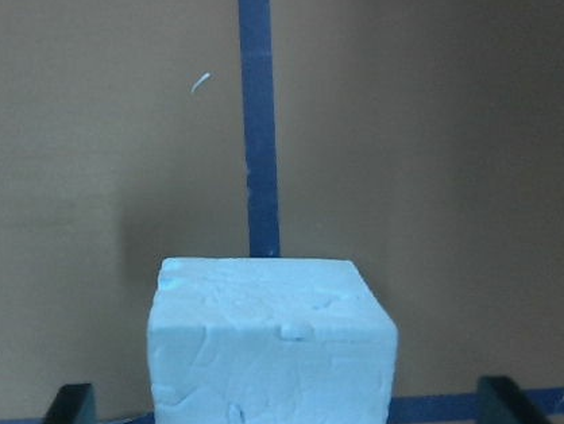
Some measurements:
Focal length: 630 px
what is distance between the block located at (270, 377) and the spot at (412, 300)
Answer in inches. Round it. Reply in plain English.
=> distance from the block located at (270, 377) to the spot at (412, 300) is roughly 3 inches
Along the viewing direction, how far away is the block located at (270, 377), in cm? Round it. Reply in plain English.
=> From where the picture was taken, the block located at (270, 377) is about 15 centimeters away.
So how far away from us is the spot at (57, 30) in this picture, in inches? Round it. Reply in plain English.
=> The distance from the camera to the spot at (57, 30) is 7 inches.
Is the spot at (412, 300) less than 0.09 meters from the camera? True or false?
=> False.
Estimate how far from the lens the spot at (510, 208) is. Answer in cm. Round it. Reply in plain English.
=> The depth of the spot at (510, 208) is 21 centimeters.
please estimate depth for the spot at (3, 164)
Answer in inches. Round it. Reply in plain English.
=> The camera is separated from the spot at (3, 164) by 7 inches.
